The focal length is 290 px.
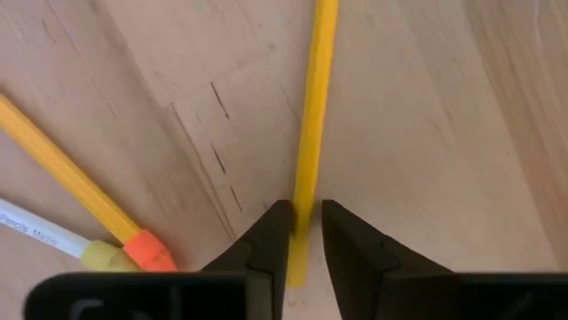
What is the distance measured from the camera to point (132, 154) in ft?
0.339

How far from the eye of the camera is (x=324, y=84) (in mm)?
95

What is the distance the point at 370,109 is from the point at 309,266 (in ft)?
0.204

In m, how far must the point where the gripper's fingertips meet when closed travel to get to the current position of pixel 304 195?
0.011

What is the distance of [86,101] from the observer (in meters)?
0.101

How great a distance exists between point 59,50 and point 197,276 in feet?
0.348

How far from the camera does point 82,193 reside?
100 millimetres

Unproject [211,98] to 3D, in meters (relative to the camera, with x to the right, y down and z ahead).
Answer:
(-0.025, -0.022, 0.100)

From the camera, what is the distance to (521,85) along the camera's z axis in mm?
100

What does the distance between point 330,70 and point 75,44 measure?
88 mm

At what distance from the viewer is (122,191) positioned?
10.5 cm

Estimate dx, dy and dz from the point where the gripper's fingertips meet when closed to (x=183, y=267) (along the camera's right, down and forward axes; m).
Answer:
(-0.049, 0.022, 0.001)

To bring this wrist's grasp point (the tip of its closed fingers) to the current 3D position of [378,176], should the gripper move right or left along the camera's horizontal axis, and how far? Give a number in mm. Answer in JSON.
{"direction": "right", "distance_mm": 24}

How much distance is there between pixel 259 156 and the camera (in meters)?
0.104

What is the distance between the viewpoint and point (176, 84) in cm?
10.0

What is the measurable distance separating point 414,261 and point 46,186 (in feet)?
0.407

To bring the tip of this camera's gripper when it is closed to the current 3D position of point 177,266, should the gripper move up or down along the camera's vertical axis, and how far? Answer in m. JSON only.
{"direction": "down", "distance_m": 0.022}

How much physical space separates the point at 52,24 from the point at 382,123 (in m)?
0.118

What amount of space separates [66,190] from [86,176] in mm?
12

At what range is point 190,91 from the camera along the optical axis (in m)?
0.100

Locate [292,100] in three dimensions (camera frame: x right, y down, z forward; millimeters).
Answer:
(3, -21, 101)

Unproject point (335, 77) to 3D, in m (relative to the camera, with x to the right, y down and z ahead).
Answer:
(0.018, -0.029, 0.099)
